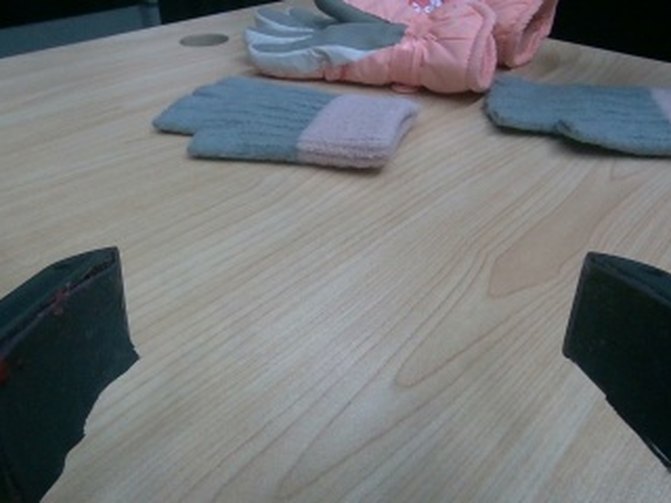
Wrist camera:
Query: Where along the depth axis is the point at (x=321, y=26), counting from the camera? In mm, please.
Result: 374 mm
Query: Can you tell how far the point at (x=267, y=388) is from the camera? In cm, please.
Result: 14.4 cm
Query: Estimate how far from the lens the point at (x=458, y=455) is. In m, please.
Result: 0.132 m
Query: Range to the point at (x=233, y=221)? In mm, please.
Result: 213 mm
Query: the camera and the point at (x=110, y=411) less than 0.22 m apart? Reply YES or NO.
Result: YES
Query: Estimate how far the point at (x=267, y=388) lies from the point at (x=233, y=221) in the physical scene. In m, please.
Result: 0.094 m
